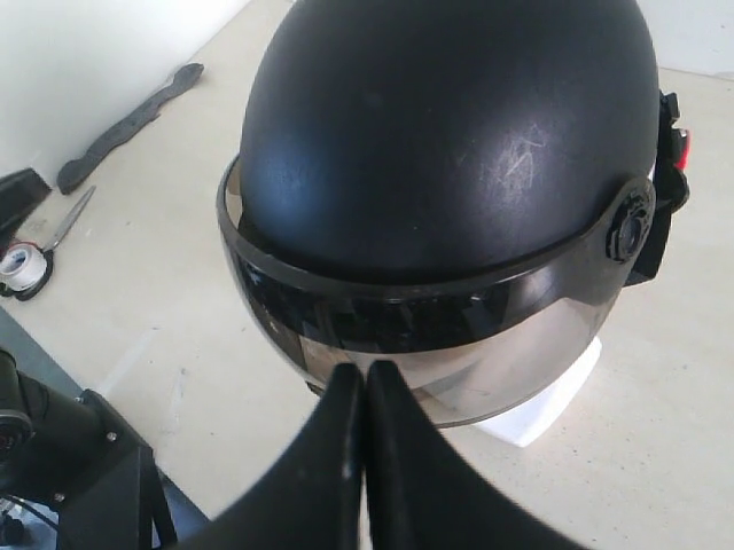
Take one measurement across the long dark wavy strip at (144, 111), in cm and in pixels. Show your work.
Actual size ≈ 29.9 cm
Endpoints: (59, 186), (199, 64)
Size in pixels = sqrt((199 - 59)^2 + (186 - 64)^2) = 186 px
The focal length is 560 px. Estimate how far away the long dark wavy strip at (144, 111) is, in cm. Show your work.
Depth = focal length * actual size / size in pixels = 560 * 29.9 / 186 = 90.0 cm
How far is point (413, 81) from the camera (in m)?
0.218
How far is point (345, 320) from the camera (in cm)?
22.9
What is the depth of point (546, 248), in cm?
22.6
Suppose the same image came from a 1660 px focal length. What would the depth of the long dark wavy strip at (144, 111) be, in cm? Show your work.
Depth = focal length * actual size / size in pixels = 1660 * 29.9 / 186 = 266.8 cm
